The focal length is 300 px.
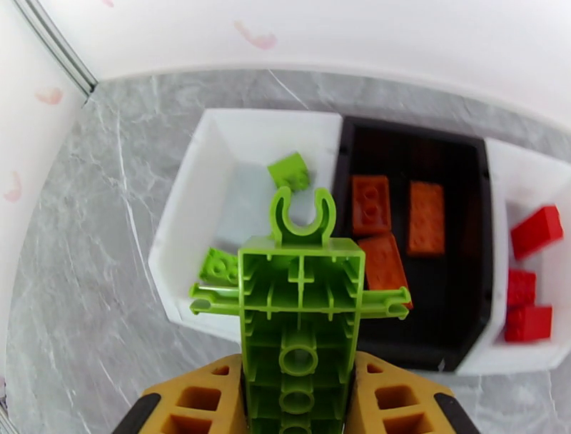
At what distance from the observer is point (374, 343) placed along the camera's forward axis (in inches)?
7.39

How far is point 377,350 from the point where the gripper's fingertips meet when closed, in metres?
0.12

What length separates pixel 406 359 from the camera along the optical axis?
0.19 metres

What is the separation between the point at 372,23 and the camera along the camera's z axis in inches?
11.13

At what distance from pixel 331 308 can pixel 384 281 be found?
178mm

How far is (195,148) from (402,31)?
26.9cm

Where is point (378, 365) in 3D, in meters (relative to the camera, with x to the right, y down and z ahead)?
(0.025, 0.043, 0.077)

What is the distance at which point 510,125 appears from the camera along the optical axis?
0.28 metres

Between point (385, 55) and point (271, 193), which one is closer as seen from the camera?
point (271, 193)

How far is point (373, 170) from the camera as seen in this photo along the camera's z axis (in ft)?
0.86

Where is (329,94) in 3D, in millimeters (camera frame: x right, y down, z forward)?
(43, -147, 331)

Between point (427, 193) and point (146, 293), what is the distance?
0.29m

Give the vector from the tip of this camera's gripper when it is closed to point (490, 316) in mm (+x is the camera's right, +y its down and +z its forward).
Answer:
(125, 14, 61)

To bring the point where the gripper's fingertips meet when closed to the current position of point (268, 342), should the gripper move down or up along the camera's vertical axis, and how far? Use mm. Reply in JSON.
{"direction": "up", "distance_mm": 17}

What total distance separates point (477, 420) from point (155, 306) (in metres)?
0.34

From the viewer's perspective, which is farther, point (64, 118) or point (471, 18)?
point (64, 118)

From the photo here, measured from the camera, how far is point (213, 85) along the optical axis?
370mm

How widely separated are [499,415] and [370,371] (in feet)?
0.81

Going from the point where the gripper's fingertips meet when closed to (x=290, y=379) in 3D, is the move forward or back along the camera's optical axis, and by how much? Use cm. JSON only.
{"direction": "back", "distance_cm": 2.0}

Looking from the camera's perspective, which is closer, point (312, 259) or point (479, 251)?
point (312, 259)

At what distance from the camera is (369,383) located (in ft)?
0.22

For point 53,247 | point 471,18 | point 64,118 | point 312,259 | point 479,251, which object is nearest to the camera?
point 312,259

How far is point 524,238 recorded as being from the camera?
21.0cm

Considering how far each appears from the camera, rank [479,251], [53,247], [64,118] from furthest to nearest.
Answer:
1. [64,118]
2. [53,247]
3. [479,251]

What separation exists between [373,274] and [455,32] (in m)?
0.29

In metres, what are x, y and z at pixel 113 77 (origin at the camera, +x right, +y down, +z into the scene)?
(-0.355, -0.281, 0.457)

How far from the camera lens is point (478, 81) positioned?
299mm
